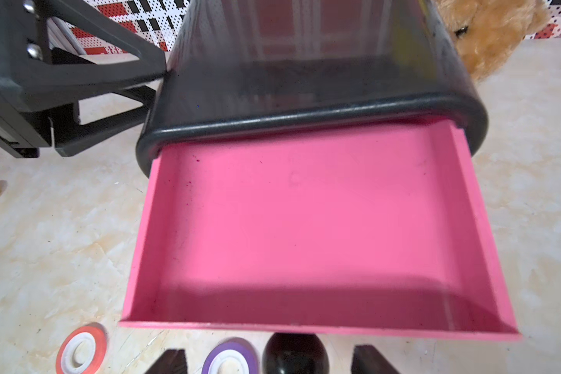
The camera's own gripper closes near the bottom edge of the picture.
- gripper lateral delta to the teddy bear: Right by 9.9 in
- end effector to the teddy bear axial: 11.8 in
